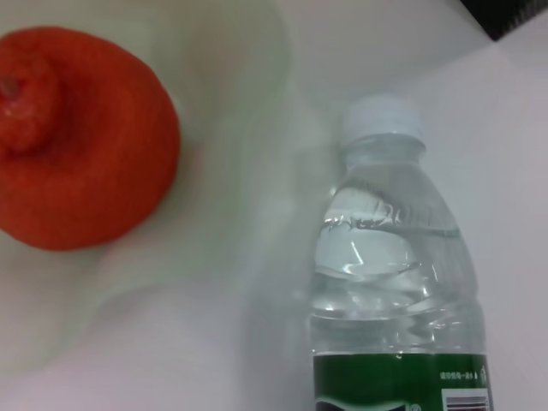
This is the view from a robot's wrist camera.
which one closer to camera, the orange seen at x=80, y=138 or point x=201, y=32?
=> the orange seen at x=80, y=138
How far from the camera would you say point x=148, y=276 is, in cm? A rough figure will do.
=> 23 centimetres
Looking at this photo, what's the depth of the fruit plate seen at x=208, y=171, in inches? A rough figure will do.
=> 9 inches
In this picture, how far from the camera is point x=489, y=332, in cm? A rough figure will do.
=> 21 centimetres
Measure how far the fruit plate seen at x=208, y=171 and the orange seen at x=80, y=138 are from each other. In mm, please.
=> 59 millimetres
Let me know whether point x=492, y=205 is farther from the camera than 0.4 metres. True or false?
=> false
